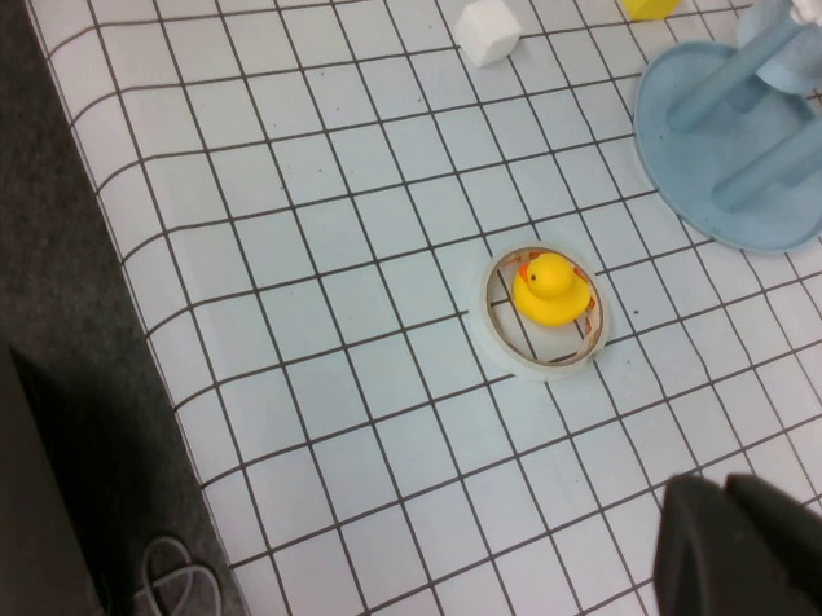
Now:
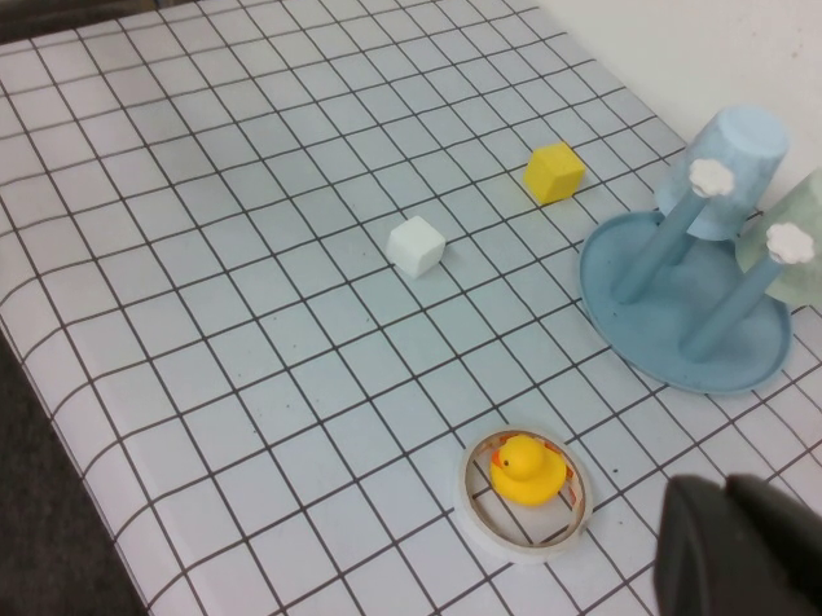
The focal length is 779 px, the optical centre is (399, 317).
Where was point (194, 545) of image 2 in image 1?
[204, 284]
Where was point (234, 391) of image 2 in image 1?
[267, 141]
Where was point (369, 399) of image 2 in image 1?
[405, 183]
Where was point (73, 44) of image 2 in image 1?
out of view
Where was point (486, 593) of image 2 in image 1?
[482, 396]
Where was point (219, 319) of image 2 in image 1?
[263, 60]
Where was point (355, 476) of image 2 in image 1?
[376, 257]
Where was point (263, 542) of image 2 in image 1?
[273, 298]
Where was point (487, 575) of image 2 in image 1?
[487, 380]
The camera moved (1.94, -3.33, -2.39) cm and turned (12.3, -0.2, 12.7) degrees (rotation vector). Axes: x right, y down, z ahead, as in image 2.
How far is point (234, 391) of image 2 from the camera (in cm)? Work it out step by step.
Match in image 1: (267, 141)
Lens distortion: small
Corrected for the turn = (267, 141) rotated by (-12.3, 0.2, -12.7) degrees = (256, 342)
Shift in y = 342 - 391 = -49 px
Pixels from centre = 342 - 317 = 25 px
Depth = (focal length × move down - pixels from centre × move ahead) / shift = (779 × (-3.33) - 25 × (-2.39)) / (-49) = (-2594.07 - (-59.75)) / (-49) = -2534.32 / (-49) = 51.7 cm
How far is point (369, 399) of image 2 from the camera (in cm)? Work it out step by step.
Match in image 1: (405, 183)
Lens distortion: small
Corrected for the turn = (405, 183) rotated by (-12.3, 0.2, -12.7) degrees = (397, 352)
Shift in y = 352 - 399 = -47 px
Pixels from centre = 352 - 317 = 35 px
Depth = (focal length × move down - pixels from centre × move ahead) / shift = (779 × (-3.33) - 35 × (-2.39)) / (-47) = (-2594.07 - (-83.65)) / (-47) = -2510.42 / (-47) = 53.4 cm
